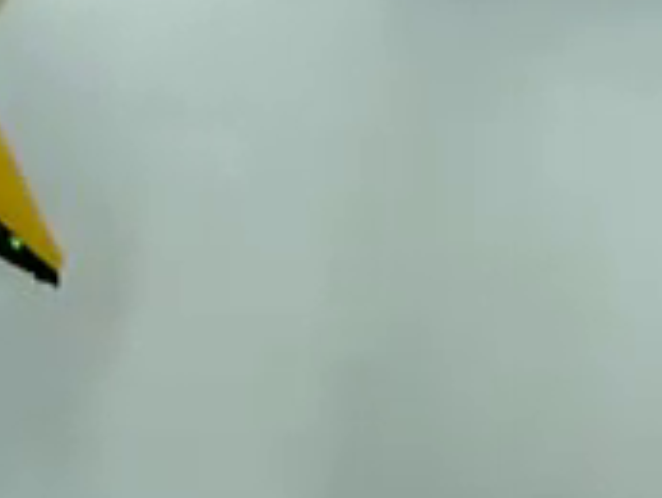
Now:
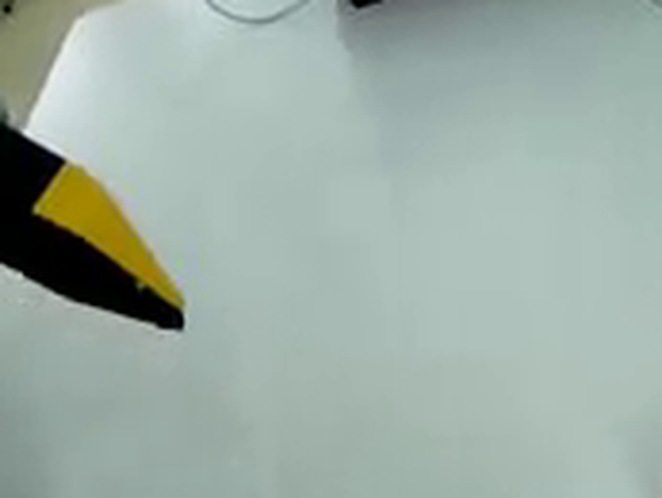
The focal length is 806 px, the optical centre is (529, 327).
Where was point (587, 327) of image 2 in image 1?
[521, 383]
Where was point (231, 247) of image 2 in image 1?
[180, 147]
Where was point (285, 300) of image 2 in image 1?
[208, 235]
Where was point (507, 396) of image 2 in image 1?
[394, 448]
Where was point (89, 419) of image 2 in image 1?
out of view
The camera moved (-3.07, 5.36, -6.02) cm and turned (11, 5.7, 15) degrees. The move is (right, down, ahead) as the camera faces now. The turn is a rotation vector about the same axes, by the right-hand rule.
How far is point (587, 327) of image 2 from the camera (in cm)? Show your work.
In image 1: (521, 383)
Lens distortion: small
Corrected for the turn = (521, 383) rotated by (-11, -5.7, -15) degrees = (476, 552)
Shift in y = 552 - 327 = 225 px
Pixels from centre = 552 - 327 = 225 px
Depth = (focal length * move down - pixels from centre * move ahead) / shift = (806 * 5.36 - 225 * (-6.02)) / 225 = (4320.16 - (-1354.5)) / 225 = 5674.66 / 225 = 25.2 cm
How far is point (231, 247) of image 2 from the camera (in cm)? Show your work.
In image 1: (180, 147)
Lens distortion: too large to triangulate
Depth by eye: about 30.1 cm
